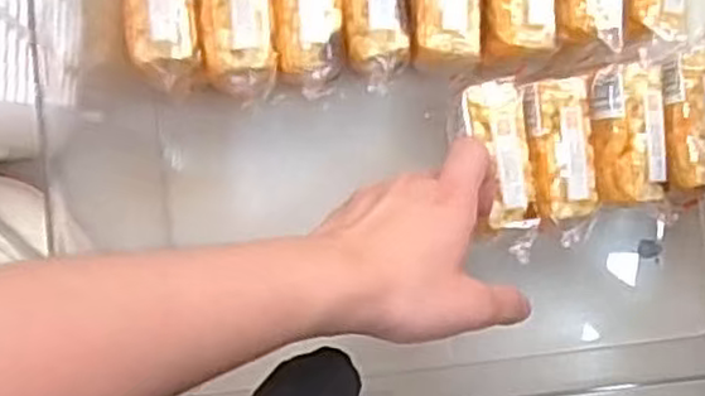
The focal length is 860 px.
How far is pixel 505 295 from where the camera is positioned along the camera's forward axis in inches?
15.47

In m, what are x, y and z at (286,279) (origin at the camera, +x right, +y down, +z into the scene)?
(-0.022, 0.029, 0.311)

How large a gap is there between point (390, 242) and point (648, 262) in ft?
0.67

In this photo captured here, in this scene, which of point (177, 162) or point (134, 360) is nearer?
point (134, 360)

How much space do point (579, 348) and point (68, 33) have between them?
0.33 meters

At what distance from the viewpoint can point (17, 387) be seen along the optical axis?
0.22 metres

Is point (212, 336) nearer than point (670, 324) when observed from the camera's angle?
Yes

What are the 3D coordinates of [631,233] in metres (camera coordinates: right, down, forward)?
(0.167, 0.022, 0.496)

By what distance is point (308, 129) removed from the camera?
1.675 feet

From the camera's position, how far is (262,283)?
0.30 meters

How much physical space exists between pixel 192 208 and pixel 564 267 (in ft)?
0.72

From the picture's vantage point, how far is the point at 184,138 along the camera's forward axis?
0.51 metres

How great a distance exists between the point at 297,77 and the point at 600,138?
0.17 meters

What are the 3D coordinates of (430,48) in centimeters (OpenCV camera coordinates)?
(4.1, -7.8, 44.7)

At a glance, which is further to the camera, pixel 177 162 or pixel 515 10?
pixel 177 162

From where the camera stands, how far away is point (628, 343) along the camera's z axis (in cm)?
49.3

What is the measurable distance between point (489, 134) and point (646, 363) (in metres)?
0.17

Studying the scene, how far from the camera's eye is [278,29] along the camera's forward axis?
0.46 meters

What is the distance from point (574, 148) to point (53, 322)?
291 mm

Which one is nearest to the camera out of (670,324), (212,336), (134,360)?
(134,360)

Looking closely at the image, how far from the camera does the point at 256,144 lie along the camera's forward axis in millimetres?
510

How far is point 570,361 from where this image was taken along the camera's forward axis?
495mm

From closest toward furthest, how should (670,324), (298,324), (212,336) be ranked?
(212,336) → (298,324) → (670,324)
